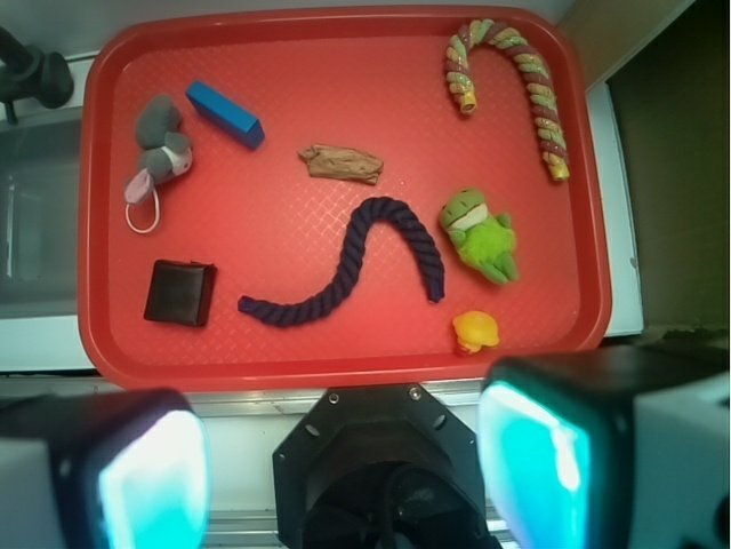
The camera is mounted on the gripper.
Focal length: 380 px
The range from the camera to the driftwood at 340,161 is 29.2 cm.
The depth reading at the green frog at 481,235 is 26.7 cm.
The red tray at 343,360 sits 28.5 cm from the camera.
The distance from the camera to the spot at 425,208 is 29.9 cm.
